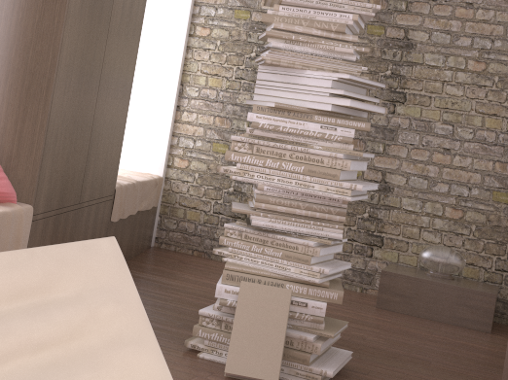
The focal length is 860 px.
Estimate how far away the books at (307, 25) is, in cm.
395.6
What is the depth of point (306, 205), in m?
3.86
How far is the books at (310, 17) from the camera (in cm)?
394.6
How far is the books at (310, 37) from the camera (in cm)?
393.9
